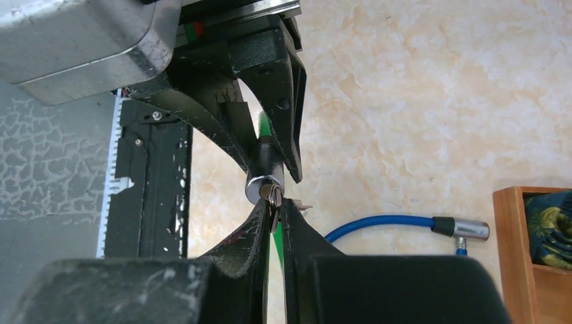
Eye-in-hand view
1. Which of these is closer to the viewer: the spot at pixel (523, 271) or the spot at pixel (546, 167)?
The spot at pixel (523, 271), I think.
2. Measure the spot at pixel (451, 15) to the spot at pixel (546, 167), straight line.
~0.26 m
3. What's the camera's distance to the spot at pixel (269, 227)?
0.12 m, roughly.
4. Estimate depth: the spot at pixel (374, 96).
0.43 m, roughly.
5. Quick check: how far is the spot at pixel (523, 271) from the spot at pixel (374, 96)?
Close to 0.28 m.
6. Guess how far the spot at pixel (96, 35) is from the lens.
The depth is 0.06 m.
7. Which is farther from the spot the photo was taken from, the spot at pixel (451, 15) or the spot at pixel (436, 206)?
The spot at pixel (451, 15) is more distant.
